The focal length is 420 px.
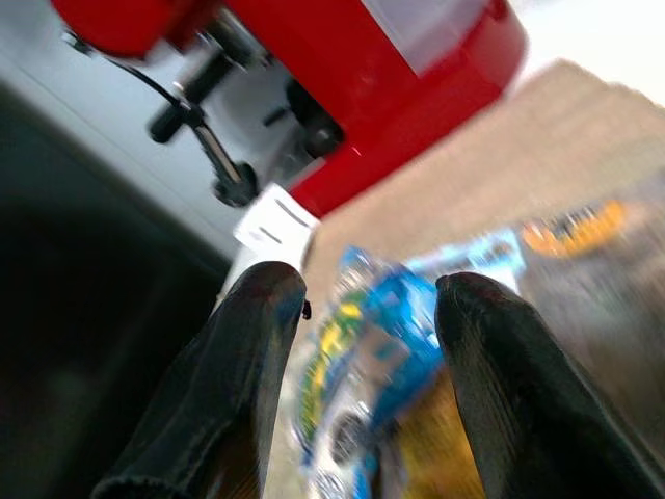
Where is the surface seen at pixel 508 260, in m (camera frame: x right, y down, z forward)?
(0.069, 0.007, 0.161)

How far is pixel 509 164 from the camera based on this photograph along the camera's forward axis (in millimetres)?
240

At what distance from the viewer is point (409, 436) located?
123 mm

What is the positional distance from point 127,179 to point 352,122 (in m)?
0.441

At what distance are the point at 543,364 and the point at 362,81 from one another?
0.898 feet

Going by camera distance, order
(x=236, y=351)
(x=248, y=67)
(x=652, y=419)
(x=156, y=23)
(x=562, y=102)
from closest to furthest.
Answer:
1. (x=236, y=351)
2. (x=652, y=419)
3. (x=562, y=102)
4. (x=156, y=23)
5. (x=248, y=67)

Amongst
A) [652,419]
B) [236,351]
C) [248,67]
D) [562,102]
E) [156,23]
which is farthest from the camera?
[248,67]

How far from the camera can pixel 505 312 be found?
0.075 metres

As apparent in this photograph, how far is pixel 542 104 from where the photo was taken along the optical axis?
0.258 meters

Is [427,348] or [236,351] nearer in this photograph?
[236,351]

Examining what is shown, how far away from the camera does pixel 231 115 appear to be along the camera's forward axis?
0.587 m

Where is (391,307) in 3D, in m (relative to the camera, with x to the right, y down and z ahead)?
(0.022, 0.023, 0.150)

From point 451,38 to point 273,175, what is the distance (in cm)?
21.9

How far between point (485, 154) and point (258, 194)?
236 millimetres

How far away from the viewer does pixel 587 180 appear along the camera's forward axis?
18.6cm

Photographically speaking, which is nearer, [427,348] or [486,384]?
[486,384]

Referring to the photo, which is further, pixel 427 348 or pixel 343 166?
pixel 343 166

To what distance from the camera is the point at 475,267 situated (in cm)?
17.1

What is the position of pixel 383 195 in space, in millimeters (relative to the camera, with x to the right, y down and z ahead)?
(42, -37, 328)

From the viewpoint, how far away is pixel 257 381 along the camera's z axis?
0.062 meters

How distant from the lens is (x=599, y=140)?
0.199 metres

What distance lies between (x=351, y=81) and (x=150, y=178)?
0.488m

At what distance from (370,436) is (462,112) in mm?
247
